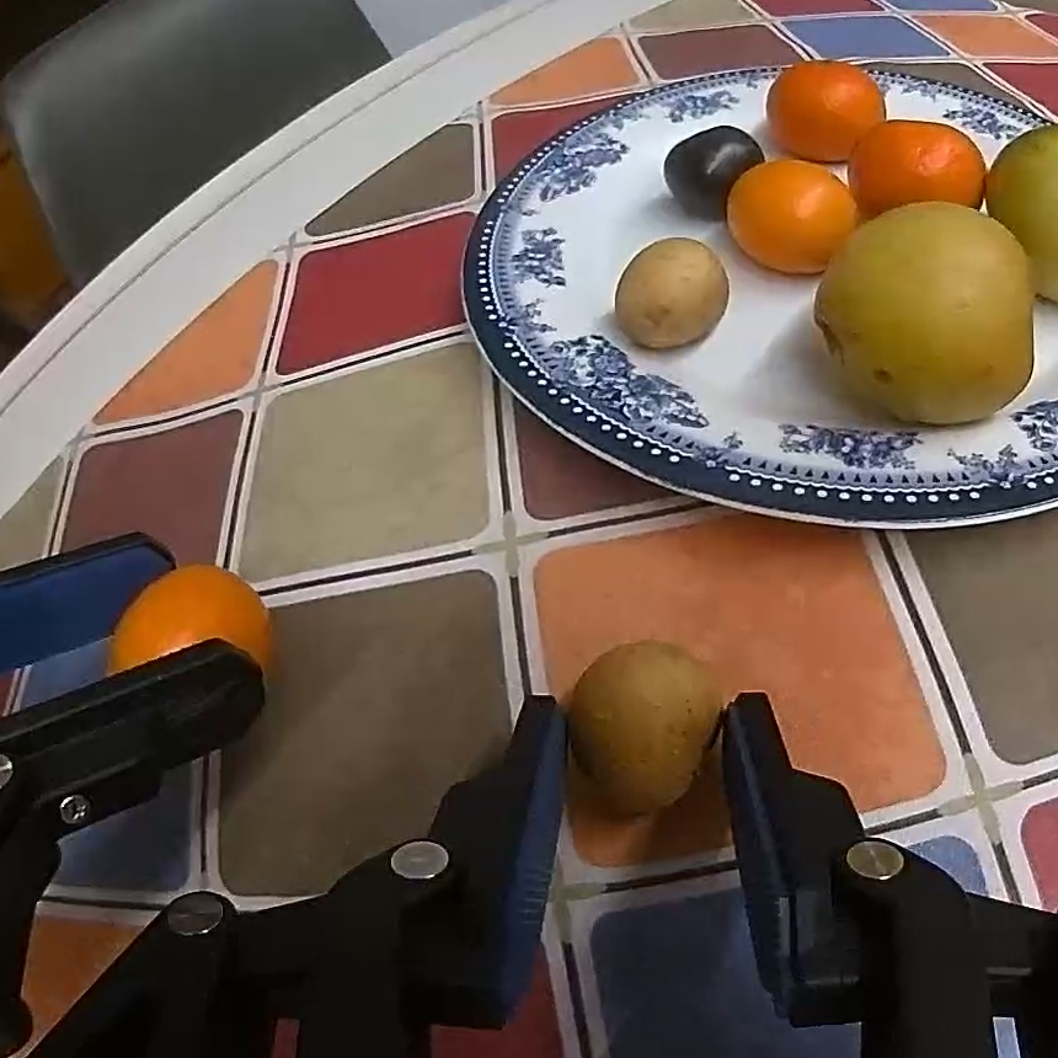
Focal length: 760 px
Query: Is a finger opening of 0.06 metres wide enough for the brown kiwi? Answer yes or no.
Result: yes
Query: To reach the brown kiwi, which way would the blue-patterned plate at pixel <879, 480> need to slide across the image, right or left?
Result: left
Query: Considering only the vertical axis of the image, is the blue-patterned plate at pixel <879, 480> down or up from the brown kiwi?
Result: up
